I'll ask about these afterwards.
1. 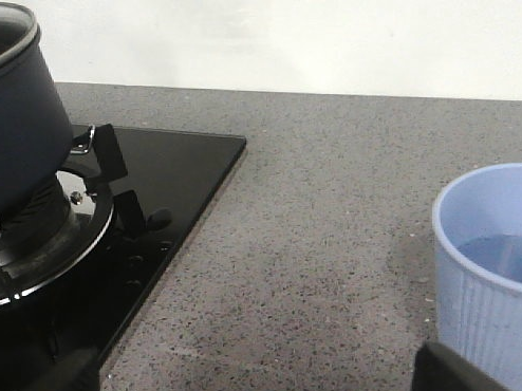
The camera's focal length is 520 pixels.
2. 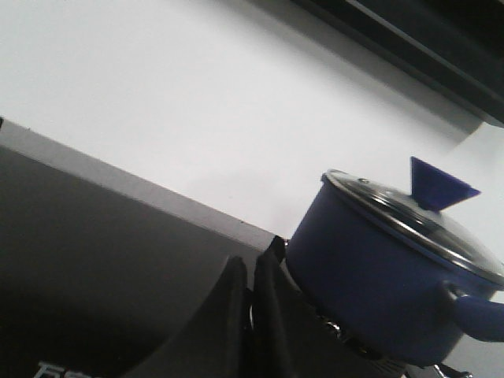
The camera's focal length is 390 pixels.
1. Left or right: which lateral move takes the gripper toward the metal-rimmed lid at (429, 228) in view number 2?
right
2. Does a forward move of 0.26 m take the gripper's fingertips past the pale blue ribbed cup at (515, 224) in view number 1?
yes
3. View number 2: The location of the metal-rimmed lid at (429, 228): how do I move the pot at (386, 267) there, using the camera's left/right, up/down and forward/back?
0.034 m right, 0.025 m up and 0.010 m forward
